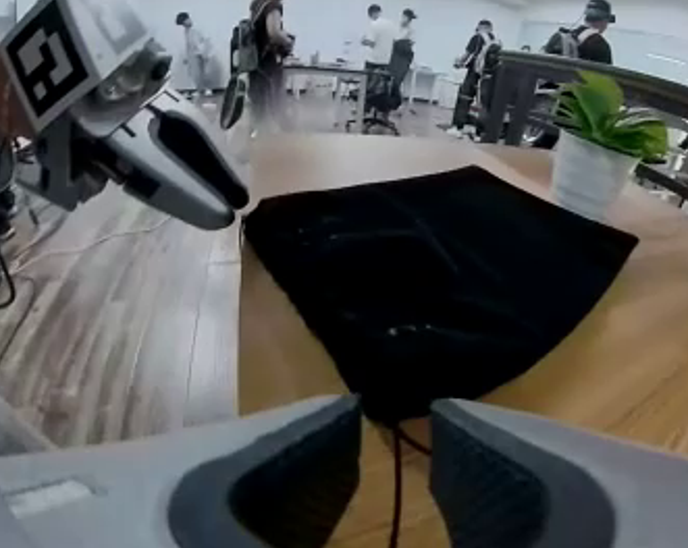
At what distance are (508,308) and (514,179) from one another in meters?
0.326

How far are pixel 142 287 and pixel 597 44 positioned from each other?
292.2 centimetres

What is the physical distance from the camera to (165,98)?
0.695 feet

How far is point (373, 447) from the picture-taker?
129 mm

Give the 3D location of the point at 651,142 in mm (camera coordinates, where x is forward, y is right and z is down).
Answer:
(223, 326, -136)

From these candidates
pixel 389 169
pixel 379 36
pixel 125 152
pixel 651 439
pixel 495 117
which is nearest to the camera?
pixel 651 439

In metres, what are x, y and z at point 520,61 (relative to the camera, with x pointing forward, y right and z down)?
(0.886, 0.634, -0.781)

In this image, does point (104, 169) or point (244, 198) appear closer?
point (104, 169)

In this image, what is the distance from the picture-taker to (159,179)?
0.190 meters

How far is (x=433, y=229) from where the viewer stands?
9.86 inches

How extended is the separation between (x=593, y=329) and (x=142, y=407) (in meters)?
1.077

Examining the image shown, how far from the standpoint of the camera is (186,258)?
1.468 m

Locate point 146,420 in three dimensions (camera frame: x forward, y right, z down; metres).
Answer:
(0.815, -0.570, 0.424)

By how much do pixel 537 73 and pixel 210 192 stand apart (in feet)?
3.913

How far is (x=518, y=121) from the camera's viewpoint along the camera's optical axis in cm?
102.5

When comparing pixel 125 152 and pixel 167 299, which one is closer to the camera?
pixel 125 152

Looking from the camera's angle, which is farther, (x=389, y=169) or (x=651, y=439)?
(x=389, y=169)

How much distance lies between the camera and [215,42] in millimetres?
4217

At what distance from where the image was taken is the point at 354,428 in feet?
0.340

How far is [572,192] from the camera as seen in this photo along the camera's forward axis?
312 millimetres

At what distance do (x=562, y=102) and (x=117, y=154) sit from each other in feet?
1.457

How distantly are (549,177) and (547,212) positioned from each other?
205mm

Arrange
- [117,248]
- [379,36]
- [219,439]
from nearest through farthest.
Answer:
[219,439], [117,248], [379,36]
